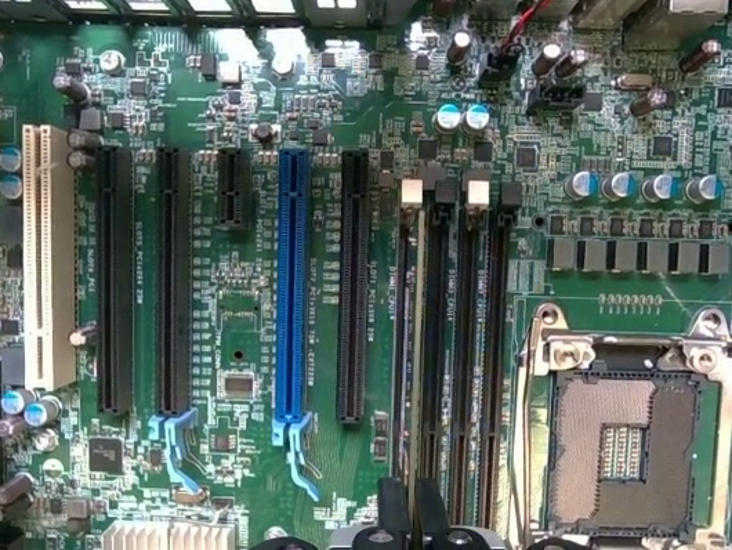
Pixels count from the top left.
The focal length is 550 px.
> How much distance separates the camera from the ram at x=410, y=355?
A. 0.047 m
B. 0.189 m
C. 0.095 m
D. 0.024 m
B. 0.189 m
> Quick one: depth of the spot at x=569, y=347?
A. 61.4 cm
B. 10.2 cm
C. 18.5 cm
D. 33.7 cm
C. 18.5 cm
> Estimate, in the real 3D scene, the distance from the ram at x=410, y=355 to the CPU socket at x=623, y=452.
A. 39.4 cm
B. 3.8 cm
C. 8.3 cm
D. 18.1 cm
C. 8.3 cm
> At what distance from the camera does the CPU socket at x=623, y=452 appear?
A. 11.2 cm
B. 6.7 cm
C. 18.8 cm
C. 18.8 cm
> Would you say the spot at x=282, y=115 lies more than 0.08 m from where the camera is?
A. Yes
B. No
A. Yes
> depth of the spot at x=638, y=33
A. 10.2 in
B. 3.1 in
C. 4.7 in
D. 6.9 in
D. 6.9 in
